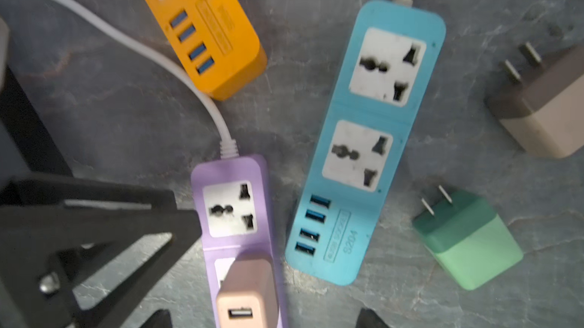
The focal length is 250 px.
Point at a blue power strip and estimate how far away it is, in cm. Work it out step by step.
Location: (397, 35)
Edge pixels: (322, 127), (401, 154)
Size in the image = sqrt((401 - 322)^2 + (154 - 127)^2) = 83 px
Real size: about 4.8 cm
Distance = focal length * real size / size in the image = 250 * 4.8 / 83 = 14.5 cm
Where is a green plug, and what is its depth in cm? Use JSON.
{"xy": [467, 237], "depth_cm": 15.3}
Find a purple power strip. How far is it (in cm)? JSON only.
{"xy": [248, 167], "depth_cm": 16.4}
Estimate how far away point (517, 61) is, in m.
0.160
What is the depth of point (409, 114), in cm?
14.5
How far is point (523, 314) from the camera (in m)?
0.181
